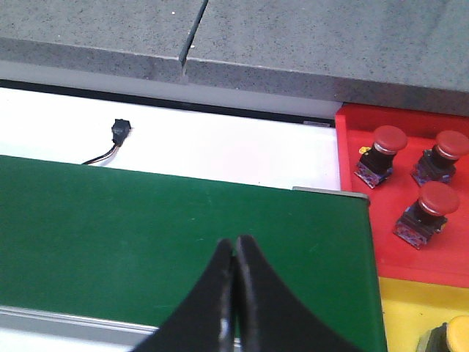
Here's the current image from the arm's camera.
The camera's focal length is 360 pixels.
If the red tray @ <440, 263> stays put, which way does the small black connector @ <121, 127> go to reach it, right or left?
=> right
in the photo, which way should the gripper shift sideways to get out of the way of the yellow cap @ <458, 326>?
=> left
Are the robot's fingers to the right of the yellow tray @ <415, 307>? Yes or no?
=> No
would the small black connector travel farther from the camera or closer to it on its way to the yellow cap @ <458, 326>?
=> closer
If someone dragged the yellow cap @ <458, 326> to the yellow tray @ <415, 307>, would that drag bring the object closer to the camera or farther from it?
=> farther
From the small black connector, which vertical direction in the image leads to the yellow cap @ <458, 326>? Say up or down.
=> down
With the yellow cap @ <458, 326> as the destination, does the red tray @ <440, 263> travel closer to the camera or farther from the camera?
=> closer
